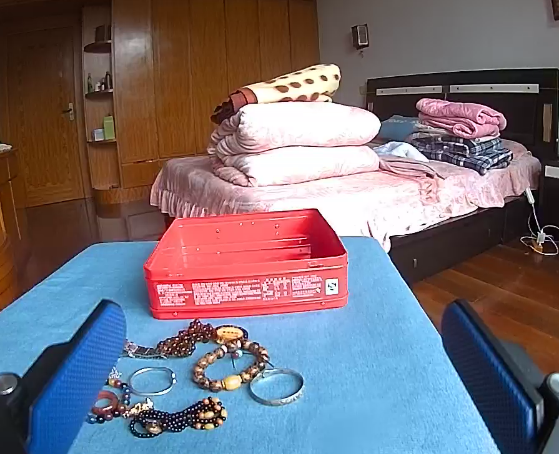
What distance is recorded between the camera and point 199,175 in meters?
1.837

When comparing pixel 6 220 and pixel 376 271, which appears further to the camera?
pixel 6 220

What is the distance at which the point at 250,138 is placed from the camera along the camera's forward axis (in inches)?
54.52

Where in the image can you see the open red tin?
[246, 267]

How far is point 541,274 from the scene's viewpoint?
1512mm

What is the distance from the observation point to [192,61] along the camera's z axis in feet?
11.416

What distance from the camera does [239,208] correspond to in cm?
136.4

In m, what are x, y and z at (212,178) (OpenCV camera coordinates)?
(-0.304, -0.219, 1.717)

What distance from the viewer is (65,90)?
11.180 ft

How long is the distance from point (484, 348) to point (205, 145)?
3871 mm

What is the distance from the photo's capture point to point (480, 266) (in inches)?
66.62

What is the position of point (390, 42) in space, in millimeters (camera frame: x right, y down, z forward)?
(1016, -1679, 3120)

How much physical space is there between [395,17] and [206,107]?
2.039 metres

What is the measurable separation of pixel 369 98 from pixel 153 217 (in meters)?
2.296

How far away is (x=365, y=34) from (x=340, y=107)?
7.682 ft

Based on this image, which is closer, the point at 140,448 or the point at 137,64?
the point at 140,448

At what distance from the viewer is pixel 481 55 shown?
2350mm

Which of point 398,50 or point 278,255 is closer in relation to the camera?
point 278,255
